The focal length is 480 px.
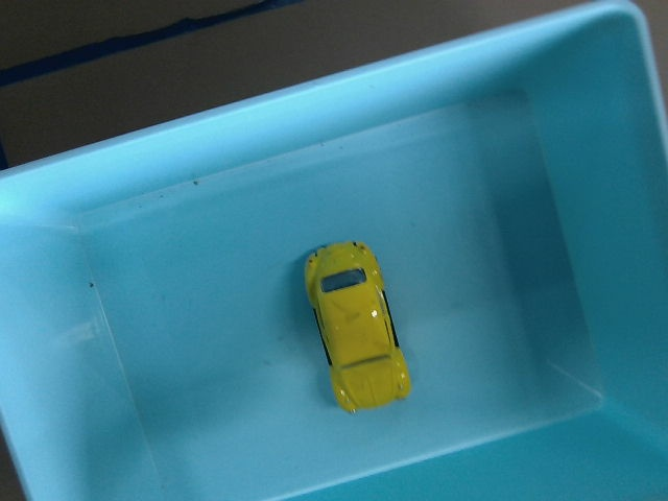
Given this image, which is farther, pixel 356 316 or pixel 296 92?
pixel 356 316

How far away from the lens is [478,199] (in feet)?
1.021

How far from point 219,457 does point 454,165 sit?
246 mm

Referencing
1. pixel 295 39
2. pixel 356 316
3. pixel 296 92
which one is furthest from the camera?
pixel 295 39

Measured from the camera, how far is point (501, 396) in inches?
12.51

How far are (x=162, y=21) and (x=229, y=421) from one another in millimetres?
262

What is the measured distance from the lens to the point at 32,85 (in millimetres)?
309

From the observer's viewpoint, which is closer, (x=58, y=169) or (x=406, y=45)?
(x=58, y=169)

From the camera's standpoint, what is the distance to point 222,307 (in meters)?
0.315

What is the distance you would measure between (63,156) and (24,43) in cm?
15.8

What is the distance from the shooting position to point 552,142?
0.296m

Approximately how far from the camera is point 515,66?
25.9cm

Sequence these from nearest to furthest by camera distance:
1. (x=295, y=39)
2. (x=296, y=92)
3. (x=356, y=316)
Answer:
(x=296, y=92)
(x=356, y=316)
(x=295, y=39)

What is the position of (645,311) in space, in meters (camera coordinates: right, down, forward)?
(0.165, 0.033, 0.256)

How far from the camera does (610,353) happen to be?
0.982 ft

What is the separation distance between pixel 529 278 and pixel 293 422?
181mm

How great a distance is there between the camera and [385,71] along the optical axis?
210 millimetres

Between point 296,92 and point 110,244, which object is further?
point 110,244

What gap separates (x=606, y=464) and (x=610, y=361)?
0.063 metres

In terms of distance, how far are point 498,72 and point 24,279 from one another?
27.7 cm

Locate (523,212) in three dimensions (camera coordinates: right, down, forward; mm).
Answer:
(121, -24, 311)

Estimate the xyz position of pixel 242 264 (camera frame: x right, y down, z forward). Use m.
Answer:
(-0.060, 0.010, 0.314)

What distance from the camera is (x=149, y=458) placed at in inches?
12.60
